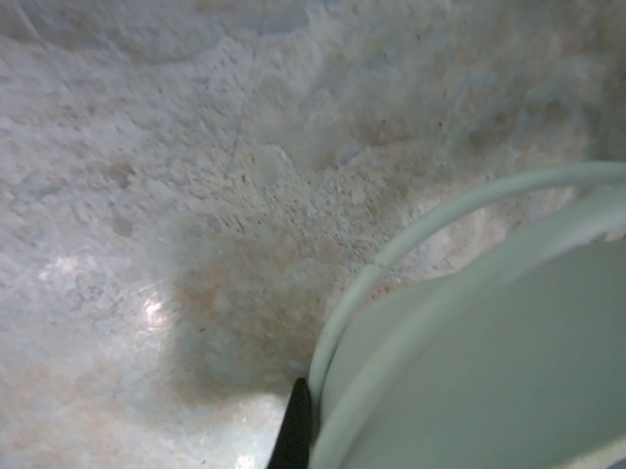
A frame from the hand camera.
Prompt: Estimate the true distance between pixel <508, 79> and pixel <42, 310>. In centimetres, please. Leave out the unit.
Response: 16.1

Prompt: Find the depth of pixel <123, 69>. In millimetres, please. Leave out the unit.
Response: 67

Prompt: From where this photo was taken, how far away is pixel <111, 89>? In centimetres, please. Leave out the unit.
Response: 6.7

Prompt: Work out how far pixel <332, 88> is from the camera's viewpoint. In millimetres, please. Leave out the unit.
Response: 79

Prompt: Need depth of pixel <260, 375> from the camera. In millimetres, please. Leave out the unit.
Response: 93

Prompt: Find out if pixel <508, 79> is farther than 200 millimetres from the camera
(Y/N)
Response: N

